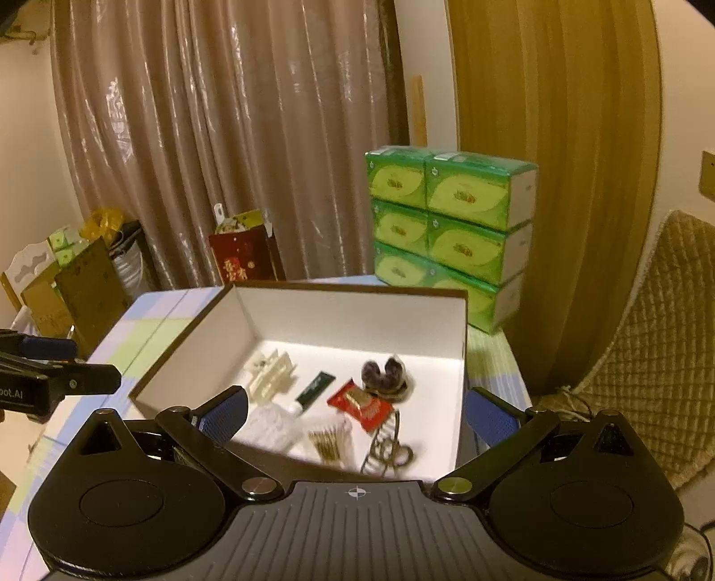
front-most of the spot at pixel (235, 109), the spot at pixel (176, 276): the spot at pixel (235, 109)
the spot at pixel (100, 387) camera distance: 0.5 ft
the spot at pixel (235, 109) / the spot at pixel (320, 124) distance: 1.3 ft
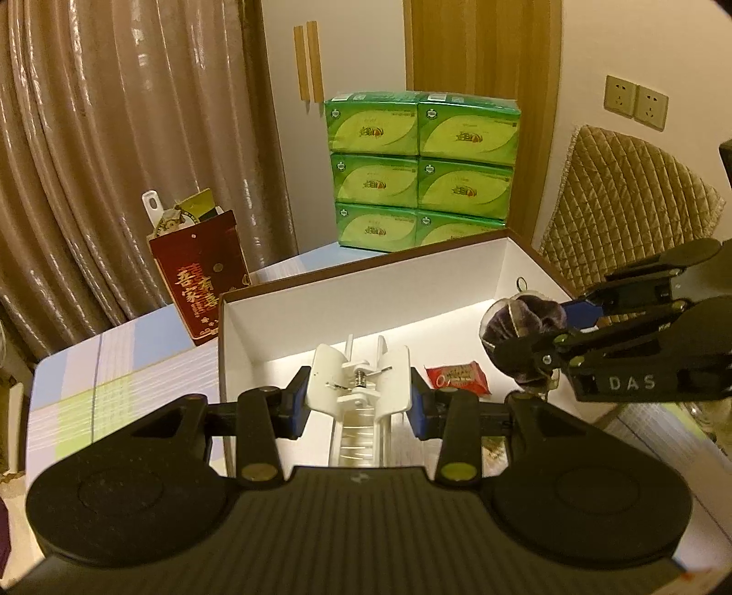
front-most of the spot at pixel (414, 184), the spot at pixel (236, 296): the spot at pixel (236, 296)
the spot at pixel (527, 332) camera distance: 0.6 ft
the spot at pixel (154, 283) / the spot at pixel (426, 251) distance: 4.1 ft
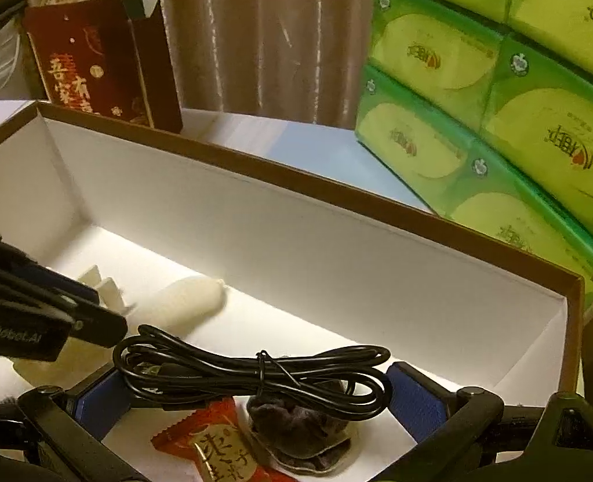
front-most of the spot at pixel (304, 113), the spot at pixel (479, 249): the spot at pixel (479, 249)
the spot at pixel (44, 141) camera distance: 0.9 ft
the spot at pixel (38, 225) / the spot at pixel (304, 113) distance: 3.8 ft
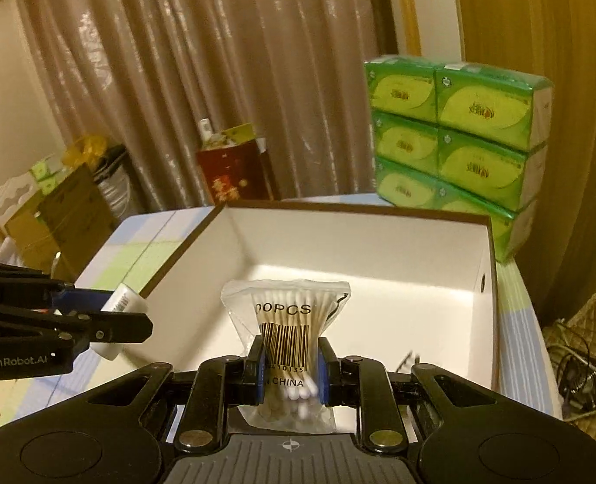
front-most of the spot at pixel (364, 102), the spot at pixel (113, 280): the spot at pixel (113, 280)
the spot at pixel (333, 74) camera distance: 4.0 ft
the spot at pixel (108, 24) / the spot at pixel (28, 257) distance: 3.7 ft
